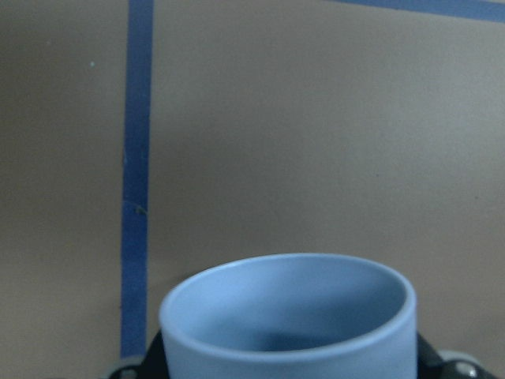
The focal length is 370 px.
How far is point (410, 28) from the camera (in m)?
0.179
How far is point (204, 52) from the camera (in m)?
0.162
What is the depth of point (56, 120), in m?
0.151
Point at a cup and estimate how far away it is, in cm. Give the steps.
Position in the image: (297, 315)
Opposite edges: (159, 315), (415, 315)
Size in pixels = 415 - 159 = 256 px
True size ≈ 10.0 cm
Depth = focal length × true size / size in pixels = 370 × 10.0 / 256 = 14.5 cm
